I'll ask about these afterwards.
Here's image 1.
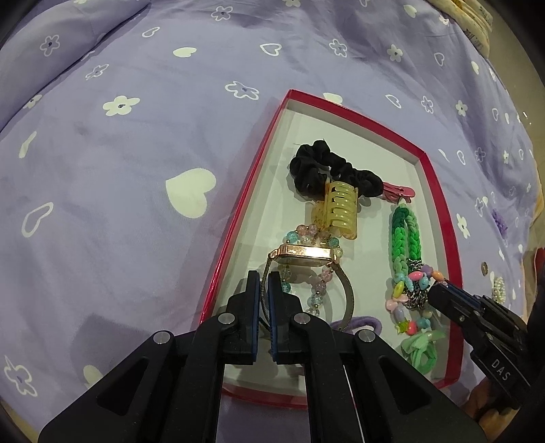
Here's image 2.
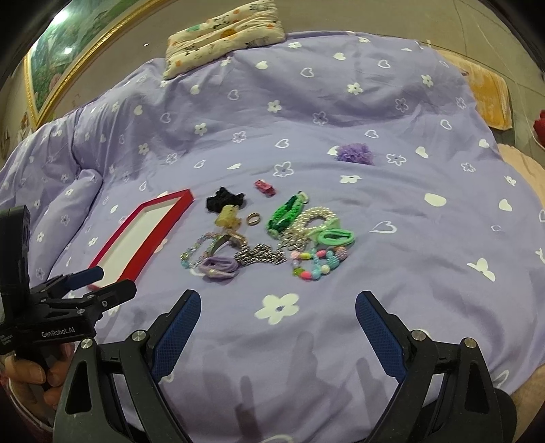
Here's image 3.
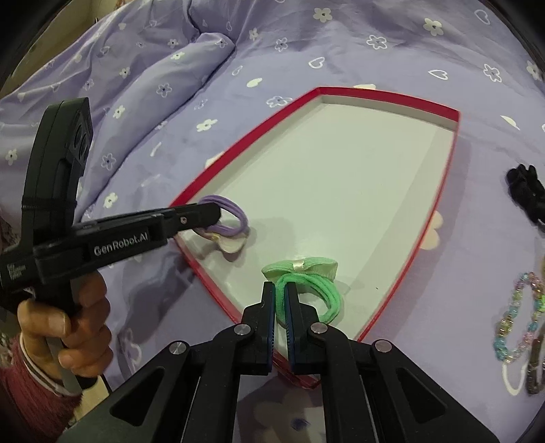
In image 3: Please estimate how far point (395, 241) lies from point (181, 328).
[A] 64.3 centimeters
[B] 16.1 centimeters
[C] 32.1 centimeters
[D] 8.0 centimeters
[B] 16.1 centimeters
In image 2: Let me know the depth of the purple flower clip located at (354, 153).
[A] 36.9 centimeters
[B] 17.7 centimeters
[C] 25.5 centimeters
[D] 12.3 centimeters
[A] 36.9 centimeters
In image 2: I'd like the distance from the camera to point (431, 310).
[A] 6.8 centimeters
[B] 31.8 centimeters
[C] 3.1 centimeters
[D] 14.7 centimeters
[D] 14.7 centimeters
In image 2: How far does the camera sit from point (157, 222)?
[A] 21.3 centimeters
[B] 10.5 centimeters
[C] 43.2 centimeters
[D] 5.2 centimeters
[C] 43.2 centimeters
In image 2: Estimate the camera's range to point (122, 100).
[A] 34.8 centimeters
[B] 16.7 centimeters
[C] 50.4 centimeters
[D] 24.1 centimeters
[C] 50.4 centimeters
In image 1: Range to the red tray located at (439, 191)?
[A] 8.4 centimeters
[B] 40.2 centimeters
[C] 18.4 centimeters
[C] 18.4 centimeters
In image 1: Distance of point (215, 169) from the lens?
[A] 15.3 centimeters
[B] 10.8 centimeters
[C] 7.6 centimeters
[A] 15.3 centimeters
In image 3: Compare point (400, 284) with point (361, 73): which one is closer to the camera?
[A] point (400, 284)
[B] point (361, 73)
[A] point (400, 284)
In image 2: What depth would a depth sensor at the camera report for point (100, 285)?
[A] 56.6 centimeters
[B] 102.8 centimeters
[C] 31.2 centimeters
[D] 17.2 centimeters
[C] 31.2 centimeters
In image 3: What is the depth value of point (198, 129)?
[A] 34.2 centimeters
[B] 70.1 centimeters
[A] 34.2 centimeters
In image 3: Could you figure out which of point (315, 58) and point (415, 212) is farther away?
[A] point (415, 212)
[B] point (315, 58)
[B] point (315, 58)
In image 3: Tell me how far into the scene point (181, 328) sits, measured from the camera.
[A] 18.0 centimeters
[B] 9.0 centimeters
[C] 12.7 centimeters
[C] 12.7 centimeters
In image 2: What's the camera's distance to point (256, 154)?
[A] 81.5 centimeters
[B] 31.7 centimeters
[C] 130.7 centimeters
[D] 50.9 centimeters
[D] 50.9 centimeters
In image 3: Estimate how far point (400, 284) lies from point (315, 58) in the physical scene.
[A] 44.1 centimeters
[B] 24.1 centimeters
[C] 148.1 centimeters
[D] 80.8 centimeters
[A] 44.1 centimeters
